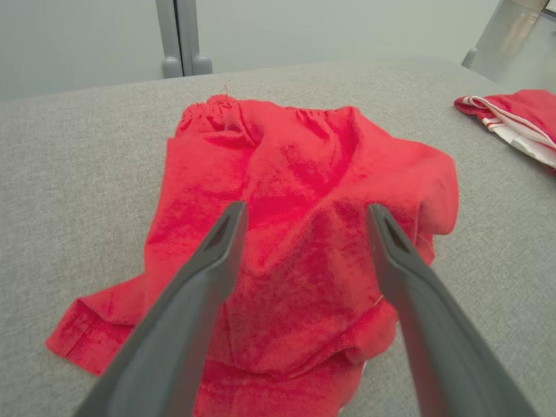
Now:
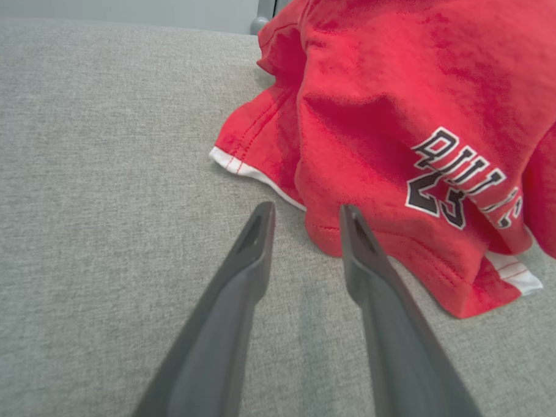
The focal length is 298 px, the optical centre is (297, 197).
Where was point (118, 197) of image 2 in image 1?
[43, 241]
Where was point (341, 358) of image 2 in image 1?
hidden
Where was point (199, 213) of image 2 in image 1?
[111, 237]
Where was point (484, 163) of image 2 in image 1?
moved
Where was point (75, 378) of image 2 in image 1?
[30, 374]
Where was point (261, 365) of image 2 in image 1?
hidden
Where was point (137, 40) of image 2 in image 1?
[43, 111]
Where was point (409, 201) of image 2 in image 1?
moved
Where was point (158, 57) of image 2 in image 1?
[62, 121]
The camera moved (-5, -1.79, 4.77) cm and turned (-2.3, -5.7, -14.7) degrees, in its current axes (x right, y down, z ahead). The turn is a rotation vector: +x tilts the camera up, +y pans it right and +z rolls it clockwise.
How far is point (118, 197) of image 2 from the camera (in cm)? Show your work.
In image 1: (43, 241)
Lens distortion: too large to triangulate
Depth by eye ≈ 14.0 cm
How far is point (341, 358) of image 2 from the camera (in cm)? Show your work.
In image 1: hidden, so can't triangulate
Depth by eye ≈ 12.2 cm
